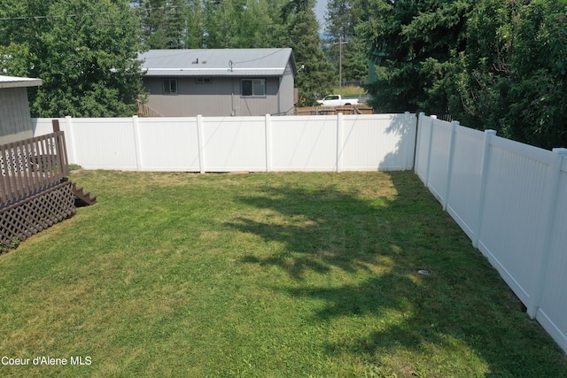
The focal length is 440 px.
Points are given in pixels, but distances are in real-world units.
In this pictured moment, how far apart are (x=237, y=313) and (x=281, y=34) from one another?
4581cm

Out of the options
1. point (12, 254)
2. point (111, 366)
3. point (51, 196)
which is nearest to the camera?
point (111, 366)

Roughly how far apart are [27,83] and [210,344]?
34.7ft

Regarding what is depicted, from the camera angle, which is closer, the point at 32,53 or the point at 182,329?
the point at 182,329

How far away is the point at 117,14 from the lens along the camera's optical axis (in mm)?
16125

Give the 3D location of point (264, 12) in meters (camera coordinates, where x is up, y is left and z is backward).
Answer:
(21.62, 2.34, -53.56)

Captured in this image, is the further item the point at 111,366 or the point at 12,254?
the point at 12,254

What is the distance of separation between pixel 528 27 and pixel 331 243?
13.5 ft

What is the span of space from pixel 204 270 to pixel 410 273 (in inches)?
102

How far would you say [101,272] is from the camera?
5648 mm

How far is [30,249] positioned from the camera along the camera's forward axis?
6547 millimetres

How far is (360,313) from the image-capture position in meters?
4.38

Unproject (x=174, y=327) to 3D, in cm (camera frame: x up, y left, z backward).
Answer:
(-136, 107, -429)

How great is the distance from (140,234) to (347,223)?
3450 millimetres

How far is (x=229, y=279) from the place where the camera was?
531cm

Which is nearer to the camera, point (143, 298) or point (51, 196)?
point (143, 298)

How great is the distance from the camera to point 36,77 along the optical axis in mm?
15633

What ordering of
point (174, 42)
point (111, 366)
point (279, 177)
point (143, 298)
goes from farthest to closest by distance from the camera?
point (174, 42) → point (279, 177) → point (143, 298) → point (111, 366)

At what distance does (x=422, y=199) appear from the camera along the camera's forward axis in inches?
354

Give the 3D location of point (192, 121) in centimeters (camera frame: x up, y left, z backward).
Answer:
(188, 253, -1219)

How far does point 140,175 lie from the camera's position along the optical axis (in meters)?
12.1

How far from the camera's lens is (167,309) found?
15.2ft

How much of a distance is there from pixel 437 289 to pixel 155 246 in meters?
4.00
